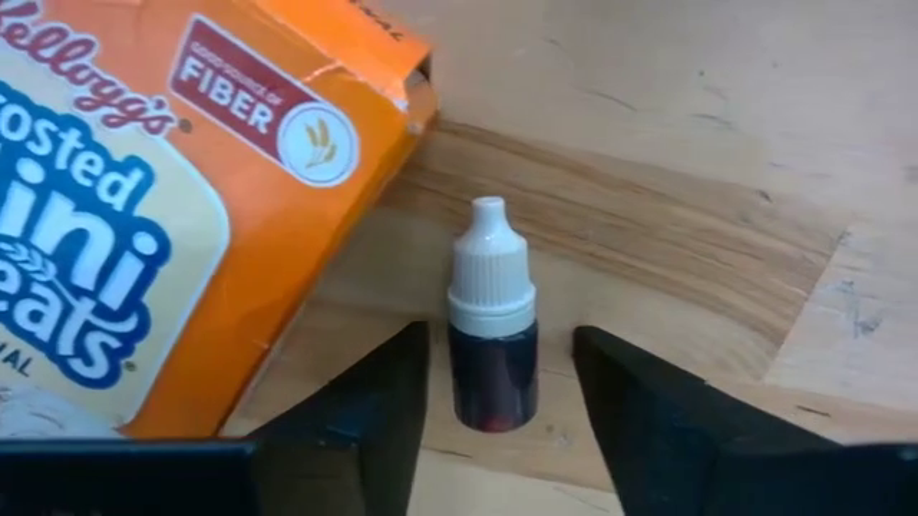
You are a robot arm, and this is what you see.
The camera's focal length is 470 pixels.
The orange packet or the small dark dropper bottle, which one's closer?
[A] the orange packet
[B] the small dark dropper bottle
-> A
Let's figure out how wide the small dark dropper bottle is. (in meters)
-> 0.016 meters
